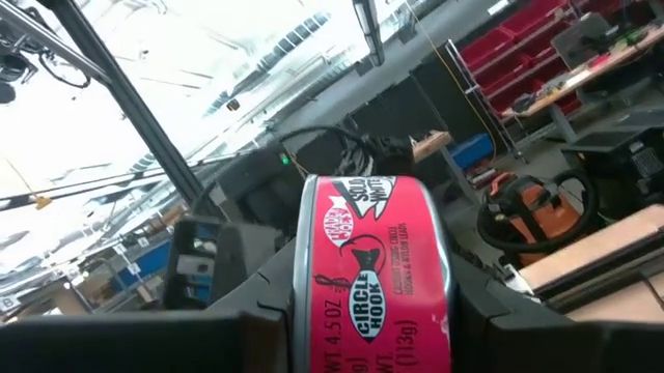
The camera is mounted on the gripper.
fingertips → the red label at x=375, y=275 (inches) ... 1.5
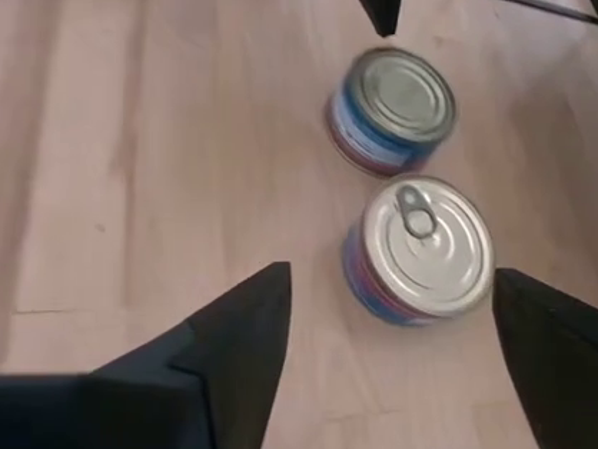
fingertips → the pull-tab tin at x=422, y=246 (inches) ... 6.1
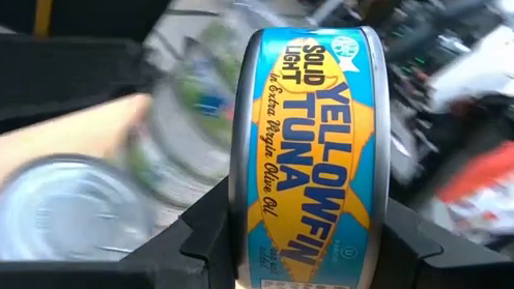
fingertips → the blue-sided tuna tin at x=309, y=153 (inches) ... 1.6
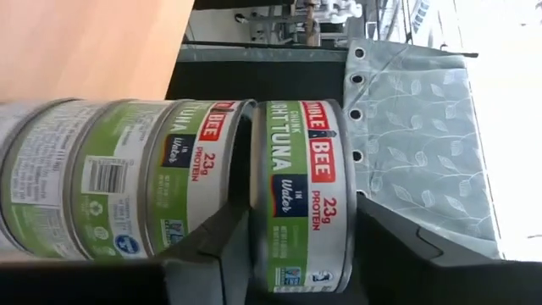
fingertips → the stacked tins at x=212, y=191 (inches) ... 1.4
